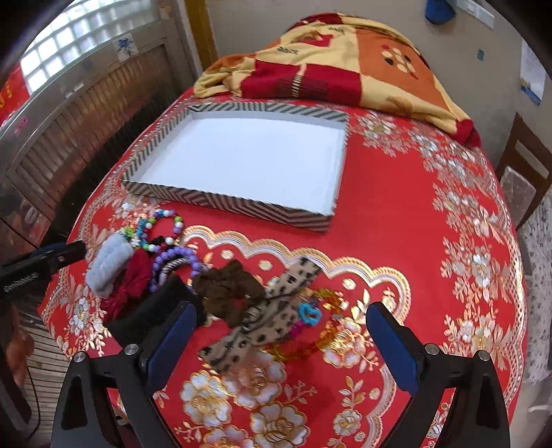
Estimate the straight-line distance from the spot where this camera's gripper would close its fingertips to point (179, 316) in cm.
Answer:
6.1

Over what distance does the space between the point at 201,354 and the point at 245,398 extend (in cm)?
6.8

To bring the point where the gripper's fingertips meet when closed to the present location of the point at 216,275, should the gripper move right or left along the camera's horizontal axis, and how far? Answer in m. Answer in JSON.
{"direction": "left", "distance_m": 0.057}

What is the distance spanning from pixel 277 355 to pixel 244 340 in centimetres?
4.5

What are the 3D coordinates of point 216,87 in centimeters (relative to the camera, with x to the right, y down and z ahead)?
(-16.5, -42.1, 43.7)

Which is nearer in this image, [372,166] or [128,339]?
[128,339]

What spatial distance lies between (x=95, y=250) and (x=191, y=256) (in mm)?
211

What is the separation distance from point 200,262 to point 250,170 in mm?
147

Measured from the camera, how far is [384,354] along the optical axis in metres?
0.083

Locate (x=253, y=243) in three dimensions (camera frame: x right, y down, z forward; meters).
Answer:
(-0.027, -0.001, 0.236)

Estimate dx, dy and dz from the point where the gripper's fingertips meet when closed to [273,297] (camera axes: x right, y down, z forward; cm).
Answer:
(-0.5, 0.9, 5.1)

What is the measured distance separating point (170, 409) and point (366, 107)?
1.981ft

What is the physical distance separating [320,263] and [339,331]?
73 millimetres

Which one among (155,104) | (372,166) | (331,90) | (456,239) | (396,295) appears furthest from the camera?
(155,104)

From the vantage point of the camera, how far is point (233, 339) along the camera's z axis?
15.4cm

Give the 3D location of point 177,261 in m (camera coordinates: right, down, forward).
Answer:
(-0.112, 0.019, 0.218)

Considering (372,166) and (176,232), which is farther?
(372,166)

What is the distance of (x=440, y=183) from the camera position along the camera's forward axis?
0.264 meters

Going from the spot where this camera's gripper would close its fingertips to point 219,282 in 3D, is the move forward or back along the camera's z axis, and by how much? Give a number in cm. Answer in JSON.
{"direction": "forward", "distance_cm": 4.8}

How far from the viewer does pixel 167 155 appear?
0.329 meters

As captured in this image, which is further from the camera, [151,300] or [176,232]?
[176,232]

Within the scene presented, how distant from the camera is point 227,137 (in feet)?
1.093

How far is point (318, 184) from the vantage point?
26.6cm

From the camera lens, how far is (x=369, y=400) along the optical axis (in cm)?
15.0

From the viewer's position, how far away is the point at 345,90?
0.341 m

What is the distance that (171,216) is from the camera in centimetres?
26.0

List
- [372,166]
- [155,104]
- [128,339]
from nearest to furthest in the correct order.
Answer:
[128,339] < [372,166] < [155,104]
